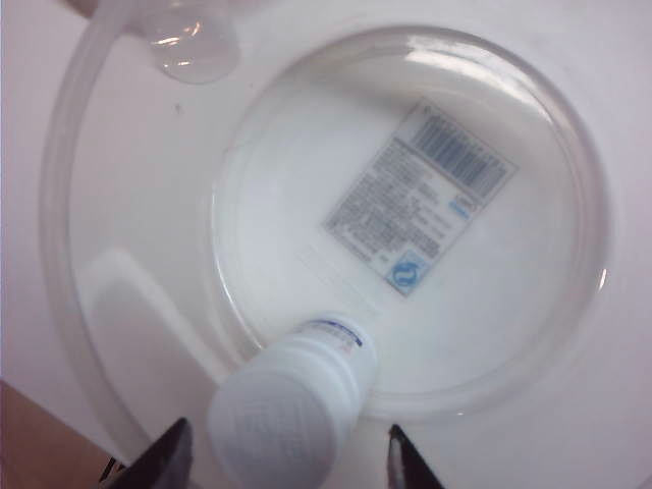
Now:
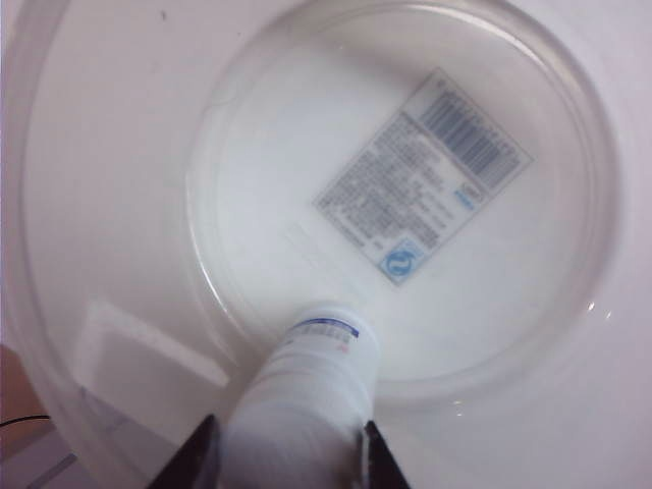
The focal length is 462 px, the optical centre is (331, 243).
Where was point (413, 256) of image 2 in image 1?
[417, 266]
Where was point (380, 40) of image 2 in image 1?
[371, 79]
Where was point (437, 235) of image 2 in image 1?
[438, 245]
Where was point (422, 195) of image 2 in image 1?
[420, 208]
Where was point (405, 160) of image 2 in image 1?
[402, 179]
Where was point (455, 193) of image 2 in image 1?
[450, 204]
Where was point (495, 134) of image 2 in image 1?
[480, 149]
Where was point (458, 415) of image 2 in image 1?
[477, 427]
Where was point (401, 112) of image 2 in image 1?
[394, 138]
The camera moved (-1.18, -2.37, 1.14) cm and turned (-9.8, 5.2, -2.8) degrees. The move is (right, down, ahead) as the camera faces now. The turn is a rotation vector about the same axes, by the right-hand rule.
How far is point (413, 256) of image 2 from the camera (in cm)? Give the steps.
Same point in image 1: (417, 266)
Lens distortion: small
Corrected for the turn = (417, 266) rotated by (9.8, -5.2, 2.8) degrees = (375, 190)
Parallax in y = 190 − 256 = -66 px
Pixels from centre = 190 − 243 = -53 px
Depth = (focal length × move down − pixels from centre × move ahead) ÷ parallax = (462 × (-2.37) − (-53) × 1.14) ÷ (-66) = (-1094.94 − (-60.42)) ÷ (-66) = -1034.52 ÷ (-66) = 15.7 cm
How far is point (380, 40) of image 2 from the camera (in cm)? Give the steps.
Same point in image 1: (371, 79)
Lens distortion: small
Corrected for the turn = (371, 79) rotated by (9.8, -5.2, 2.8) degrees = (341, -14)
Parallax in y = -14 − 40 = -54 px
Pixels from centre = -14 − 243 = -257 px
Depth = (focal length × move down − pixels from centre × move ahead) ÷ parallax = (462 × (-2.37) − (-257) × 1.14) ÷ (-54) = (-1094.94 − (-292.98)) ÷ (-54) = -801.96 ÷ (-54) = 14.9 cm
